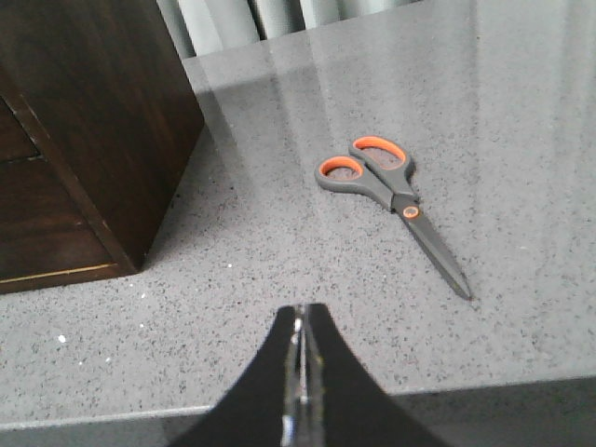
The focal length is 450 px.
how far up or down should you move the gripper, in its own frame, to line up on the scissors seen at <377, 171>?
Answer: Down by 2.9 centimetres
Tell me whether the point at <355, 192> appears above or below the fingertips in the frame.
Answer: Above
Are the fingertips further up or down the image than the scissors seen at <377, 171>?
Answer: Down
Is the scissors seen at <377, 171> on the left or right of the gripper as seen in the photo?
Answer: Right
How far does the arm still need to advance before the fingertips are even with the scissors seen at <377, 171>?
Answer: ~26.5 centimetres
